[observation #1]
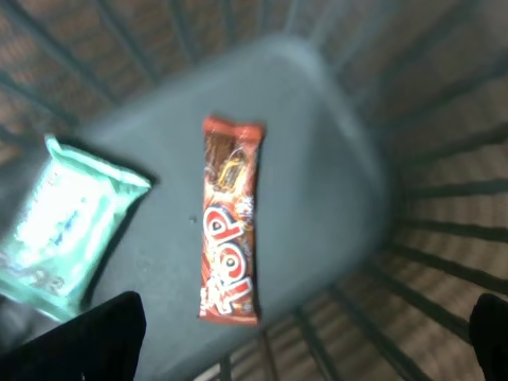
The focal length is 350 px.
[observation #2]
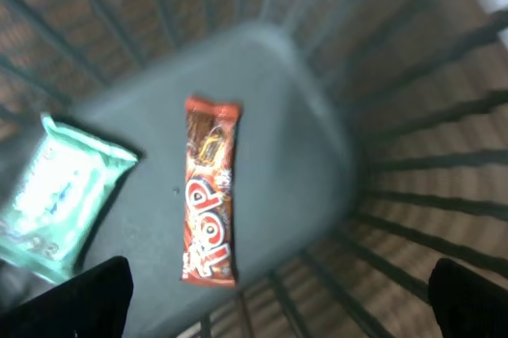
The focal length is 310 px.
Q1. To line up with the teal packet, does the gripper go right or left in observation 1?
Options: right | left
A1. left

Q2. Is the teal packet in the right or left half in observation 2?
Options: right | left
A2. left

